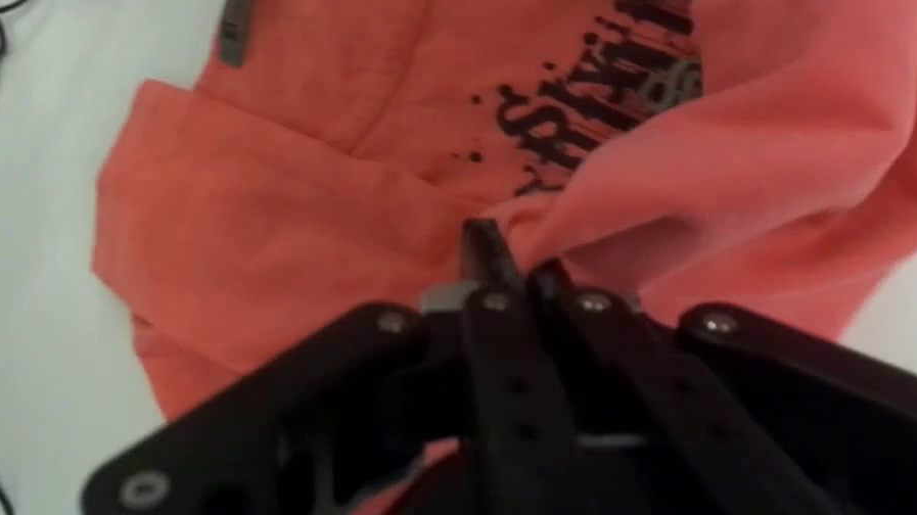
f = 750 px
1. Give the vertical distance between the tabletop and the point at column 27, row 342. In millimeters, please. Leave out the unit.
0
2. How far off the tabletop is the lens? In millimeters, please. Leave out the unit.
298
